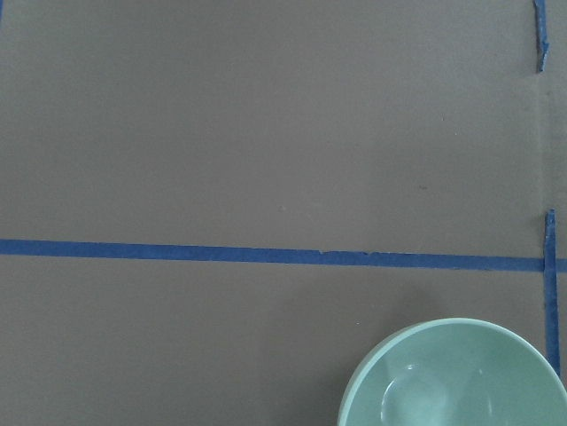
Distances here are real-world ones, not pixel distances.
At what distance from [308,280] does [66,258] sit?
0.532ft

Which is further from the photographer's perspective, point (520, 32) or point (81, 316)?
point (520, 32)

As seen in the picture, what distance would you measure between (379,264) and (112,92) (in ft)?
0.73

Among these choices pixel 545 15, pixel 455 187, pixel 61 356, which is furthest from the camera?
pixel 545 15

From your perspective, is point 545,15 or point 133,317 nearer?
point 133,317

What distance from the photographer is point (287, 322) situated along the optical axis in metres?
0.28

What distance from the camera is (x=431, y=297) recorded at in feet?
0.94

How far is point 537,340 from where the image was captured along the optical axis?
0.29 m

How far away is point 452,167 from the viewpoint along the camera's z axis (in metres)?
0.30

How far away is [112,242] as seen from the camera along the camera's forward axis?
10.89 inches

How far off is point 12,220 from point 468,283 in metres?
0.31

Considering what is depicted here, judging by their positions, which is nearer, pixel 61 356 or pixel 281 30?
pixel 61 356

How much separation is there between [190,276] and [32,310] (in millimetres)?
104

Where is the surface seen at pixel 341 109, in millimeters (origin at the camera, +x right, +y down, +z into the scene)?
(42, -77, 300)

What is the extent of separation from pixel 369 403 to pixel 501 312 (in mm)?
114

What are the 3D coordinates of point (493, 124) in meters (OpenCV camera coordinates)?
(0.156, -0.068, 0.307)

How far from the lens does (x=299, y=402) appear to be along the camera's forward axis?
272 mm

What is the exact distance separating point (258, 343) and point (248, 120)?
15.5 centimetres

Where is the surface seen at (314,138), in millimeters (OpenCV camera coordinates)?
(22, -55, 295)

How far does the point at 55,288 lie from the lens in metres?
0.27

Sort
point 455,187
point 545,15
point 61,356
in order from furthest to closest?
point 545,15
point 455,187
point 61,356

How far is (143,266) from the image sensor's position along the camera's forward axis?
27.6 cm

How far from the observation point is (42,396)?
0.26 meters
